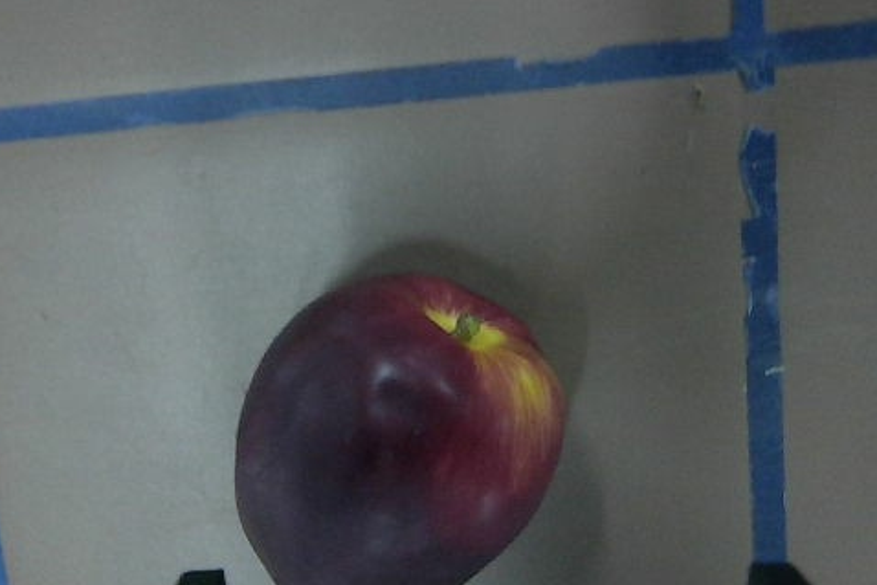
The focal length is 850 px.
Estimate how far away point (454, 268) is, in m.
0.245
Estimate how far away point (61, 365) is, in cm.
25.7
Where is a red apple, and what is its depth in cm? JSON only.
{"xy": [397, 470], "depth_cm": 19.0}
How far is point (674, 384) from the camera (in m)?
0.247
